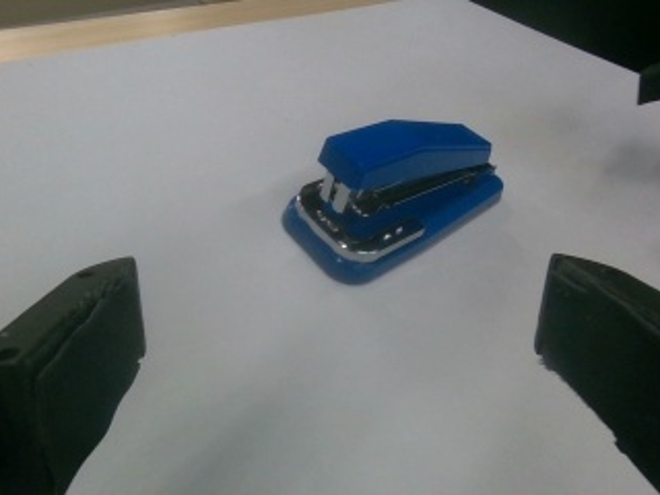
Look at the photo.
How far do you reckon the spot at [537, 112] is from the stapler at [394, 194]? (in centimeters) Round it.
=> 23 centimeters
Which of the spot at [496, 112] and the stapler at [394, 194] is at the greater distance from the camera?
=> the spot at [496, 112]
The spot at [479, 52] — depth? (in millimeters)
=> 459 millimeters
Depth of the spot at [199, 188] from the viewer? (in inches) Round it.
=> 9 inches
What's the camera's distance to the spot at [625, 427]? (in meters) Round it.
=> 0.08 meters
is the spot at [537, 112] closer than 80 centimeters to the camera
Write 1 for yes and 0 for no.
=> 1
